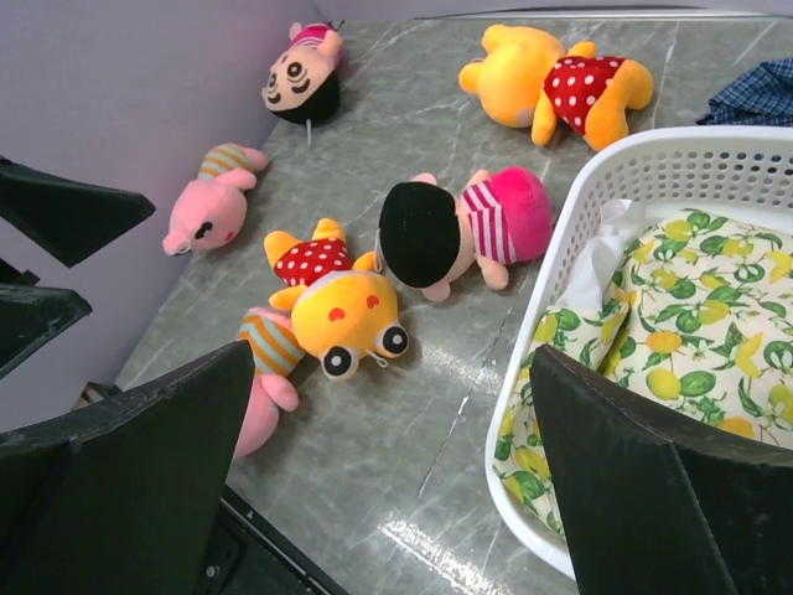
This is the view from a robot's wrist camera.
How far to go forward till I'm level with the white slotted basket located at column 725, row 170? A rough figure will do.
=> About 10 inches.
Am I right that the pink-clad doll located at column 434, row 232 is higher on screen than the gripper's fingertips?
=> Yes.
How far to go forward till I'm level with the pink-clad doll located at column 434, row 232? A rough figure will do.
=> About 11 inches.
